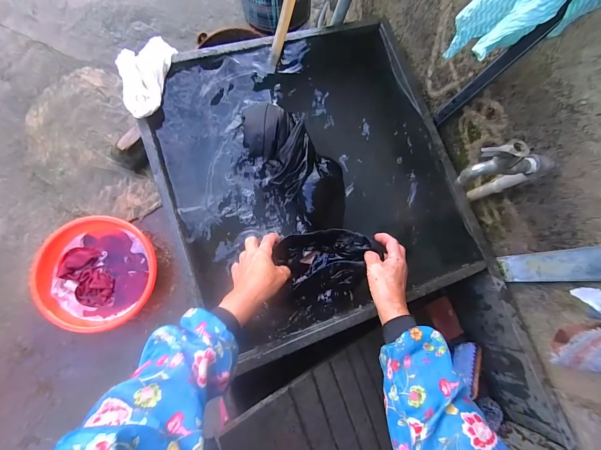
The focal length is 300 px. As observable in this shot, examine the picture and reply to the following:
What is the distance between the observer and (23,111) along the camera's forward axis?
1.094 m

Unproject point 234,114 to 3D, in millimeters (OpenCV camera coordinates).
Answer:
(-122, -205, 555)

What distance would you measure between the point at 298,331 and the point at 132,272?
776 mm

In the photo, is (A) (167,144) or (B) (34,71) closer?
(A) (167,144)

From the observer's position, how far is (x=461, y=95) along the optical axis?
52.7 centimetres

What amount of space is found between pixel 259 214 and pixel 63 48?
1.215m

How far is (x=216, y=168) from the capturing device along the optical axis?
0.540 meters

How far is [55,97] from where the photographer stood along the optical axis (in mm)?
1109

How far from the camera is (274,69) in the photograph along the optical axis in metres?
0.574

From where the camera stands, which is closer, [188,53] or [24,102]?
[188,53]

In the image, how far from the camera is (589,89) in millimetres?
374

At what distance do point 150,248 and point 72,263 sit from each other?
25.3cm

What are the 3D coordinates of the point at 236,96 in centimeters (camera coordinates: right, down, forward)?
(-11.9, -23.8, 55.8)

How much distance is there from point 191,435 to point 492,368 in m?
0.644

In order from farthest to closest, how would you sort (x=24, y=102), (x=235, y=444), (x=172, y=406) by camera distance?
(x=24, y=102)
(x=235, y=444)
(x=172, y=406)

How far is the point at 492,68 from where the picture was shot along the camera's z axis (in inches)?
18.04

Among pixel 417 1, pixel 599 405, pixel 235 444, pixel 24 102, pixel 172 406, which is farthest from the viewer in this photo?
pixel 24 102

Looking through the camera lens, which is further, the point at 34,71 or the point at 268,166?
the point at 34,71

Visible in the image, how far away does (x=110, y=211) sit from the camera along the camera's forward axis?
1099 millimetres

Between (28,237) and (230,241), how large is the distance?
97.3 centimetres

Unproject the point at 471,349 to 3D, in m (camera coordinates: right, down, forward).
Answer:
(0.368, 0.268, 0.647)

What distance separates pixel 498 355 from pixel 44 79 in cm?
166.5

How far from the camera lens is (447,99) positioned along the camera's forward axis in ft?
1.940
